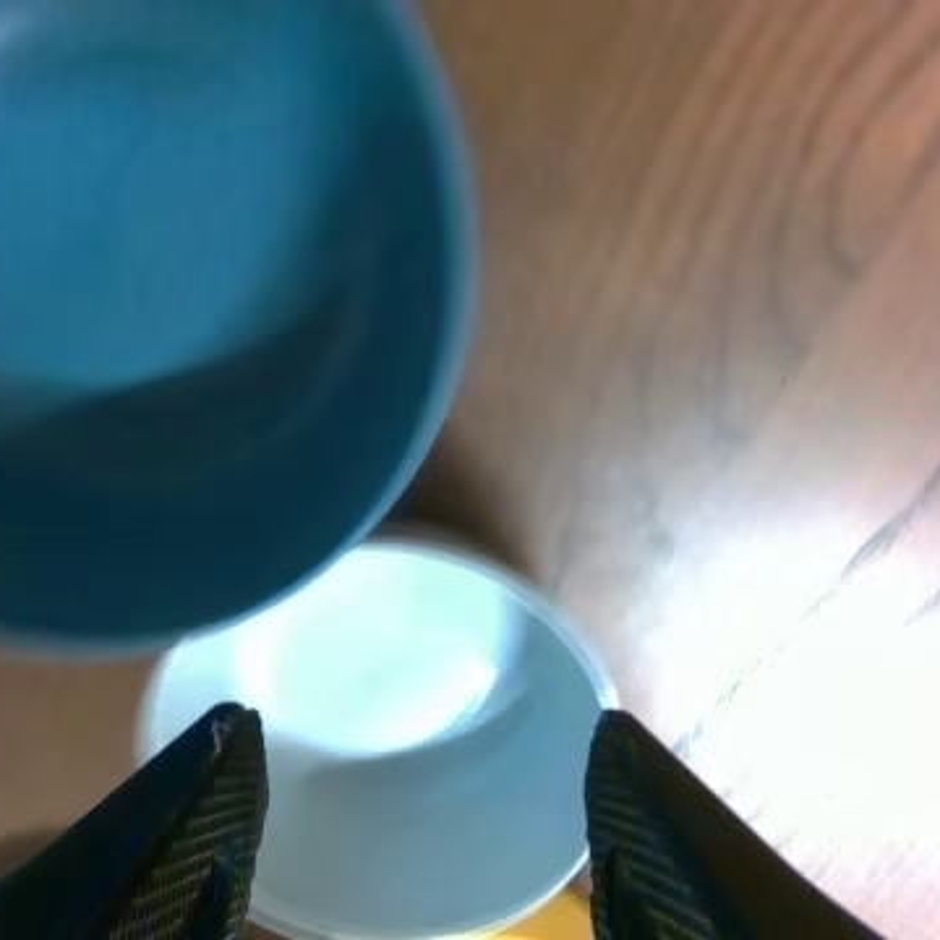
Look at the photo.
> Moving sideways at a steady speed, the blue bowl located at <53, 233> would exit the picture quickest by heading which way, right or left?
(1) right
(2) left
(2)
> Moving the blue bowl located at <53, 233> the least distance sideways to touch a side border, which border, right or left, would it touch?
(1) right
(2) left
(2)
